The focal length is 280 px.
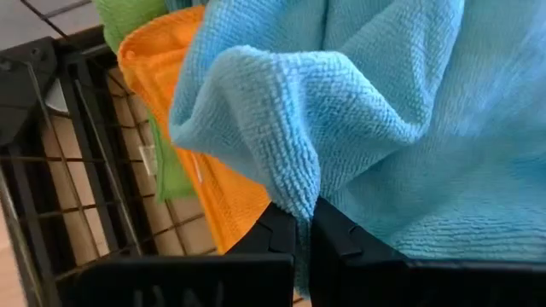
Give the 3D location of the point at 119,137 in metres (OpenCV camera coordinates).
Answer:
(-0.107, -0.012, 0.187)

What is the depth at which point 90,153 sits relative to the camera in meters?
0.173

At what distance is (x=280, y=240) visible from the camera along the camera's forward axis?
6.5 cm

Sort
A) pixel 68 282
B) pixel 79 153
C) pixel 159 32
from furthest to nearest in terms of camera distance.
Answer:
pixel 79 153
pixel 68 282
pixel 159 32

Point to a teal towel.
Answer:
[401,128]

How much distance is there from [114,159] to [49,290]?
0.278 feet

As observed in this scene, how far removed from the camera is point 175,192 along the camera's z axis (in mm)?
178

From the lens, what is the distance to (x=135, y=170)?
0.614 ft

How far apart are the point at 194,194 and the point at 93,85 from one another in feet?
0.325

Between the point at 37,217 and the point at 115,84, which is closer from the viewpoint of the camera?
the point at 37,217

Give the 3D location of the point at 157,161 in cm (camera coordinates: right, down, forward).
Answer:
(-7.4, 0.4, 17.3)

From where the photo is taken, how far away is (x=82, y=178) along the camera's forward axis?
18.6cm

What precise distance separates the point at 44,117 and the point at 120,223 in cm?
8.8

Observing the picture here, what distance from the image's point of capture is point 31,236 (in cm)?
16.8

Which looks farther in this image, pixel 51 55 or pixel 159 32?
pixel 51 55

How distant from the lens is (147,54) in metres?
0.141

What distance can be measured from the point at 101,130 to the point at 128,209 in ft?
0.175

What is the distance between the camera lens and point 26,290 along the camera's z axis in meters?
0.165
